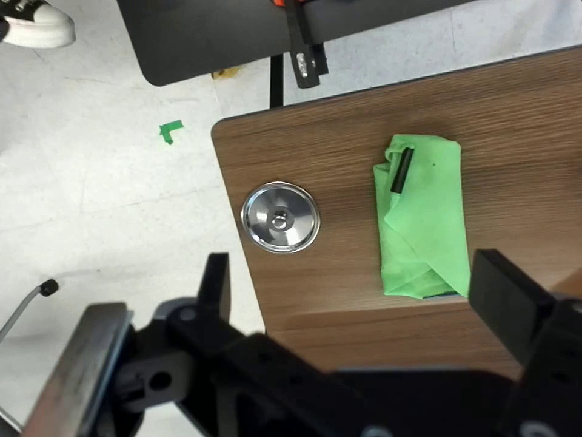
The span of the green cloth from edge to edge is 97 mm.
Measured from the camera, the farther of the black rod and the steel pot lid is the steel pot lid.
The distance between the lens and the dark wood-grain desk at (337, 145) is 522 mm.
By my estimate, the green cloth is 521 mm from the camera.
